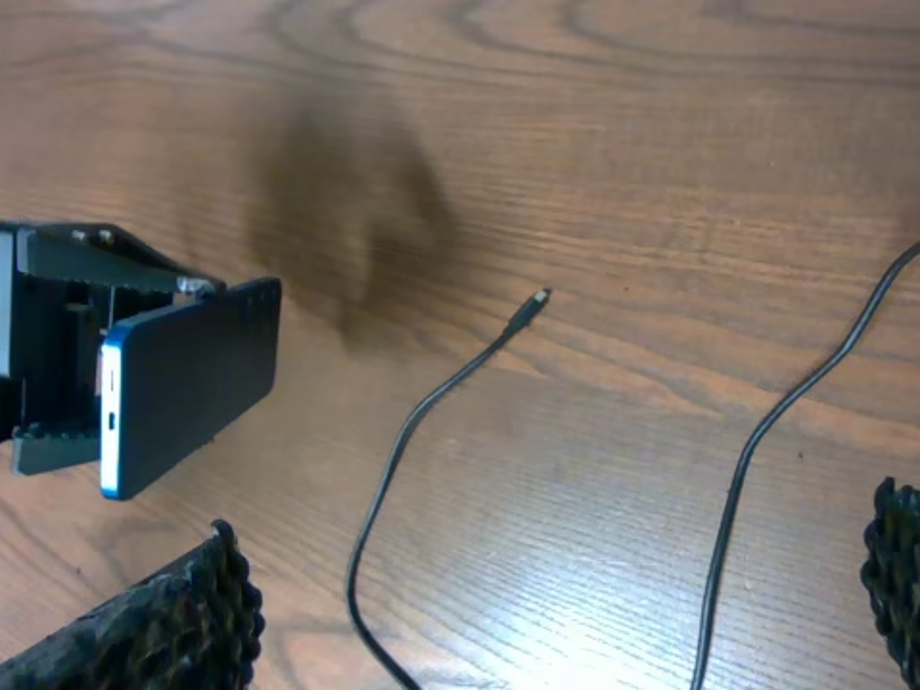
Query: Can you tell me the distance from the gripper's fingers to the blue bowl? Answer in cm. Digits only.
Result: blue bowl not visible
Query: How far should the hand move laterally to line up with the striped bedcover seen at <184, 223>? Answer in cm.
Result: striped bedcover not visible
